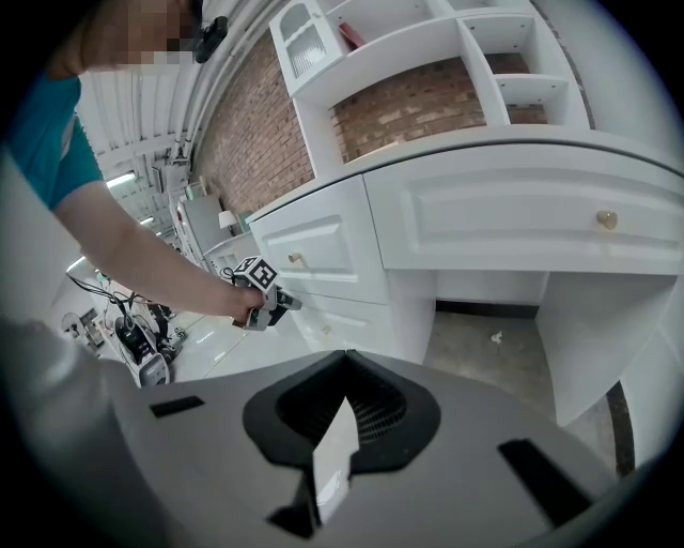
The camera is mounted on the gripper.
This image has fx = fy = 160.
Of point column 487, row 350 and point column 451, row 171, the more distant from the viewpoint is point column 487, row 350.
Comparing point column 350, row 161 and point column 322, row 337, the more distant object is point column 350, row 161.
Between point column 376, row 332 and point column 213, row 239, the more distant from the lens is point column 213, row 239.
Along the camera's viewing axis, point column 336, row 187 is 23.4 centimetres out.
